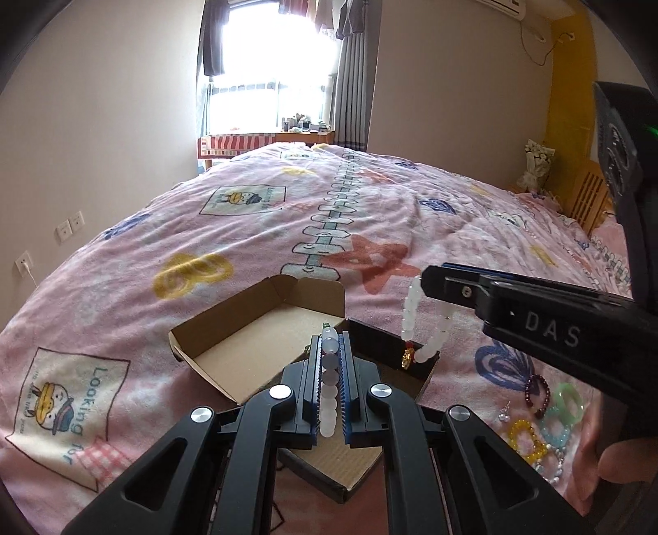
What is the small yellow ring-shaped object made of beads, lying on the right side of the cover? It is a beaded bracelet.
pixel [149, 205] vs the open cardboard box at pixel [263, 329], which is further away Pixel [149, 205] is the farther one.
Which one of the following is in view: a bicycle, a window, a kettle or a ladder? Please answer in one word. Window
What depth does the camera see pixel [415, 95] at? Roughly 55.3 inches from the viewpoint.
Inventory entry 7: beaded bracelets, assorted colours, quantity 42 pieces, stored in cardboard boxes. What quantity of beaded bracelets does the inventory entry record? The entry records 42 pieces.
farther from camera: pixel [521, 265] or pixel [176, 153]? Pixel [176, 153] is further.
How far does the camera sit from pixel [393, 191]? Pixel [393, 191] sits about 28.3 inches away.
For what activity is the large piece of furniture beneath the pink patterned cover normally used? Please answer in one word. Sleeping
